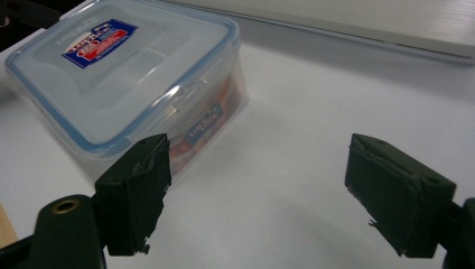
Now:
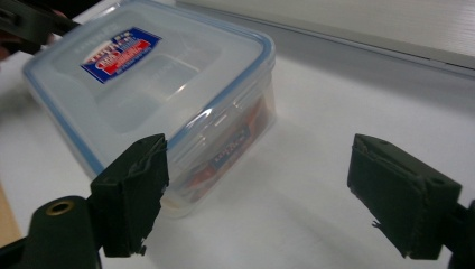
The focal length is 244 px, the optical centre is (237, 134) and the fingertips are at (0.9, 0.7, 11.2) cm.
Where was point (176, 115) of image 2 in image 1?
[150, 90]
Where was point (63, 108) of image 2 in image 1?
[45, 92]
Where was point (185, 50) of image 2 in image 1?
[159, 36]
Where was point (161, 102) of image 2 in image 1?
[137, 81]
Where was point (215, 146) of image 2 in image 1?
[188, 119]
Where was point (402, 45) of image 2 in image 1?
[371, 32]
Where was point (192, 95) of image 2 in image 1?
[164, 73]
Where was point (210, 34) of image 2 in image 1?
[181, 21]
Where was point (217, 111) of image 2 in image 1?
[187, 86]
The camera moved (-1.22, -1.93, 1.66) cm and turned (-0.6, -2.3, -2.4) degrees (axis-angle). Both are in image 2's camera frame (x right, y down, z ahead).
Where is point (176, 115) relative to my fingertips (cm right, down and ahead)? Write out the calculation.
Same point in image 1: (150, 90)
Lens distortion: small
Corrected for the turn = (150, 90) rotated by (0.6, 2.3, 2.4) degrees = (163, 85)
Shift in y = 85 - 115 = -30 px
Pixels from centre = 85 - 134 = -49 px
Depth = (focal length * move down - pixels from centre * move ahead) / shift = (244 * (-1.93) - (-49) * 1.66) / (-30) = (-470.92 - (-81.34)) / (-30) = -389.58 / (-30) = 13.0 cm
Right of the camera = (x - centre x) * depth / focal length = (176 - 237) * 13.0 / 244 = -3.2 cm
Down from the camera = (y - centre y) * depth / focal length = (115 - 134) * 13.0 / 244 = -1.0 cm
From the fingertips = (right, down, depth) - fingertips = (-3.2, -1.0, 13.0) - (0.9, 0.7, 11.2) = (-4.1, -1.7, 1.8) cm
Is that point where the fingertips would close? no
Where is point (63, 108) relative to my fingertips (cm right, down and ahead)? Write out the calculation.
Same point in image 1: (45, 92)
Lens distortion: small
Corrected for the turn = (45, 92) rotated by (0.6, 2.3, 2.4) degrees = (62, 83)
Shift in y = 83 - 108 = -25 px
Pixels from centre = 83 - 134 = -51 px
Depth = (focal length * move down - pixels from centre * move ahead) / shift = (244 * (-1.93) - (-51) * 1.66) / (-25) = (-470.92 - (-84.66)) / (-25) = -386.26 / (-25) = 15.5 cm
Right of the camera = (x - centre x) * depth / focal length = (63 - 237) * 15.5 / 244 = -11.1 cm
Down from the camera = (y - centre y) * depth / focal length = (108 - 134) * 15.5 / 244 = -1.7 cm
From the fingertips = (right, down, depth) - fingertips = (-11.1, -1.7, 15.5) - (0.9, 0.7, 11.2) = (-12.0, -2.4, 4.3) cm
Is that point where the fingertips would close? no
